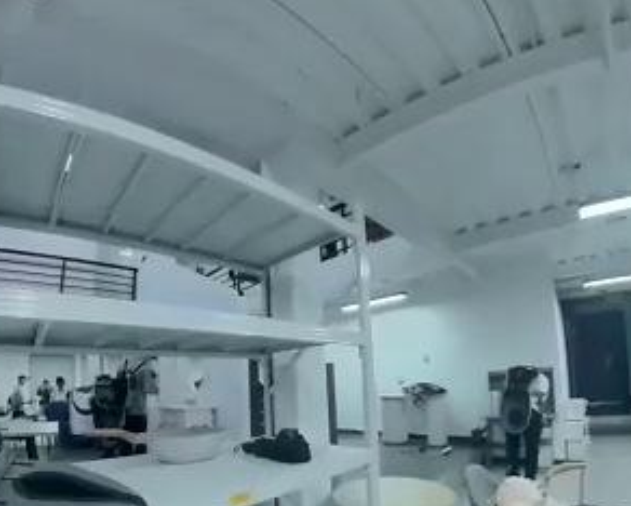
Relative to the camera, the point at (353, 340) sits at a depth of 109cm.
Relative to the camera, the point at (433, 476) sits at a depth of 285cm.
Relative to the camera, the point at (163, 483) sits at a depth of 64cm.
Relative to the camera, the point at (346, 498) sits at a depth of 122cm.
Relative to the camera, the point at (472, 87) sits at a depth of 173cm.
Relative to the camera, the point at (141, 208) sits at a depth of 105cm.
